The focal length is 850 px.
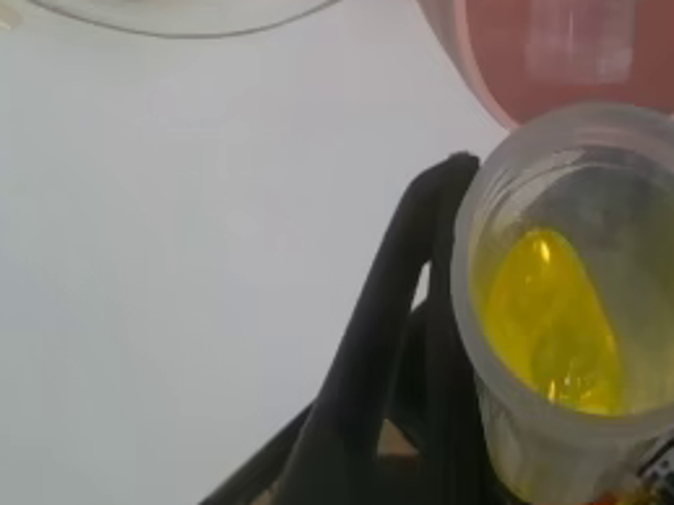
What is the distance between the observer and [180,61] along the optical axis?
0.24 meters

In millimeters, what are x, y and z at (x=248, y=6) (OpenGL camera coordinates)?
(-23, 67, -236)

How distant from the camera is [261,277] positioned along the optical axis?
12.31 inches

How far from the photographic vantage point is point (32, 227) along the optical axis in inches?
9.90

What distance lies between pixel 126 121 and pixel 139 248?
47 millimetres

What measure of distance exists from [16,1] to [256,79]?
0.221 ft

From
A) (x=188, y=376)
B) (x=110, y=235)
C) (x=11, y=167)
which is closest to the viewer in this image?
(x=11, y=167)

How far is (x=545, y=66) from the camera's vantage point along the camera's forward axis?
0.24 metres

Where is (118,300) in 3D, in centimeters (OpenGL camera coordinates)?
(-6.7, -1.5, -28.5)

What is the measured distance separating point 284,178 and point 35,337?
89mm

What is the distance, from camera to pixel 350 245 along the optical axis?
0.33 metres

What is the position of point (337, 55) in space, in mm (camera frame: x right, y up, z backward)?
(1, 60, -262)

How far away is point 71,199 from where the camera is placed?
0.824ft

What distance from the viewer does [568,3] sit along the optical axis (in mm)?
241

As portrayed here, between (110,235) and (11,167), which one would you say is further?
(110,235)

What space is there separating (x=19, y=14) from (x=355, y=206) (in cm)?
13.6

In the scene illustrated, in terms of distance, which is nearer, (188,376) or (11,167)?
(11,167)

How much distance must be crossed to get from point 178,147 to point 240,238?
4.7 cm

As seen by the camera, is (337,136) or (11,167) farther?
(337,136)

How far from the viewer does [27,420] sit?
302 mm

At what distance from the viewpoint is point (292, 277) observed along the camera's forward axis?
322mm

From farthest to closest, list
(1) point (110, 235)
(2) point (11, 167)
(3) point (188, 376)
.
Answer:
(3) point (188, 376) > (1) point (110, 235) > (2) point (11, 167)
